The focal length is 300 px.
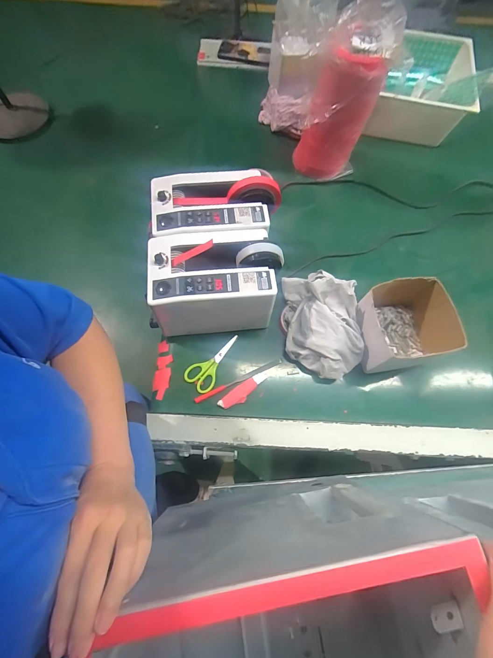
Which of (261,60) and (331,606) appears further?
(261,60)

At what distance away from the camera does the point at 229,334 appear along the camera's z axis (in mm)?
595

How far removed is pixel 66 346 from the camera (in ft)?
1.100

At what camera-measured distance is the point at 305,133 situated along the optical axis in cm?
65.1

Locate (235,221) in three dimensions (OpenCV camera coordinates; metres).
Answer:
(-0.019, -0.190, 0.528)

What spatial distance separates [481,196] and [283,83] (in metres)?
0.585

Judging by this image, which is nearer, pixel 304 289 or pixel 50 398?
pixel 50 398

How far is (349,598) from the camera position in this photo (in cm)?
45.1

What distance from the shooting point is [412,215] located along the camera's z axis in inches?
28.32

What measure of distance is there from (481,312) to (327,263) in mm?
332

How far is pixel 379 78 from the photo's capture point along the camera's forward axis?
0.560 m

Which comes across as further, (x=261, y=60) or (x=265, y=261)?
(x=261, y=60)

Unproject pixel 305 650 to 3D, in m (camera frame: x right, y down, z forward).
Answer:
(0.087, 0.475, 0.441)

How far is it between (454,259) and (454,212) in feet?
0.449

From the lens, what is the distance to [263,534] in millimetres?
343

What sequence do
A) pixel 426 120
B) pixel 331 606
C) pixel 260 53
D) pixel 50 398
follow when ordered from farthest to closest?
pixel 260 53
pixel 426 120
pixel 331 606
pixel 50 398

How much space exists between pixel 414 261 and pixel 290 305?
31.6 cm

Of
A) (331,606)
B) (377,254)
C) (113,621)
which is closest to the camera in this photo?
(113,621)

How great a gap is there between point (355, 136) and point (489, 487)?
0.727 metres

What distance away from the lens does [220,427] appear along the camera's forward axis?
533 millimetres

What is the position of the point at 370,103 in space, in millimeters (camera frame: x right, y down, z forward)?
(243, -443, 585)

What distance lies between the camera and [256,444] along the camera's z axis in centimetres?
52.6

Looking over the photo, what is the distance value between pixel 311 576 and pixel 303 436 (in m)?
0.321
